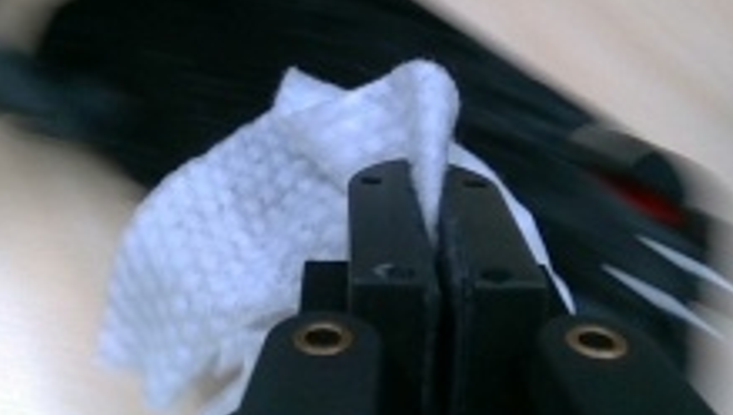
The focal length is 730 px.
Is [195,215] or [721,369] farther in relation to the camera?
[721,369]

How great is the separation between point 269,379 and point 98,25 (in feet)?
0.375

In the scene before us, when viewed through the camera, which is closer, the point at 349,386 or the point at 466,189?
the point at 349,386

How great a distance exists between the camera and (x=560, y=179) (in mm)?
108

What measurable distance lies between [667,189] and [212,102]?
8.7cm

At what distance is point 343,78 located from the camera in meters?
0.145

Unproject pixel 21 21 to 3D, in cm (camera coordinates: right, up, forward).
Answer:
(-9.0, 4.8, 18.3)

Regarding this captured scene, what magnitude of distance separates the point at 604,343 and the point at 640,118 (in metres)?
0.124

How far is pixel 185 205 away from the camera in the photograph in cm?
11.3

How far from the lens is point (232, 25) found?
15.0 cm

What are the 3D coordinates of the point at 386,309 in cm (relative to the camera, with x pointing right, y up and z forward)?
(0.2, -1.0, 7.6)

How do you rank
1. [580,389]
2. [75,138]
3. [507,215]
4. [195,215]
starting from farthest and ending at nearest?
[75,138] → [195,215] → [507,215] → [580,389]

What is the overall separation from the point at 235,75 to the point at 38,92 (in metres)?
0.038

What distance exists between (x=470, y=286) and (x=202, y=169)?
0.188 feet

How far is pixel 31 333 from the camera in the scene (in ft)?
0.468

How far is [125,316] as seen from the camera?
0.118 meters

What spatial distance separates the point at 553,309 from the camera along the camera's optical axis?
0.257ft

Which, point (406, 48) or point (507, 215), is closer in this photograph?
point (507, 215)

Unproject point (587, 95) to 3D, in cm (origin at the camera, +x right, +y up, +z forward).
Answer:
(5.6, 2.9, 18.5)

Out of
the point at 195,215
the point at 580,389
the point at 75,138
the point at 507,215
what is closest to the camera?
the point at 580,389

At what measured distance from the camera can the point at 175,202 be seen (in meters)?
0.113

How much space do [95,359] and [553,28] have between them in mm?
141

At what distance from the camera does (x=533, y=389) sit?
0.070m
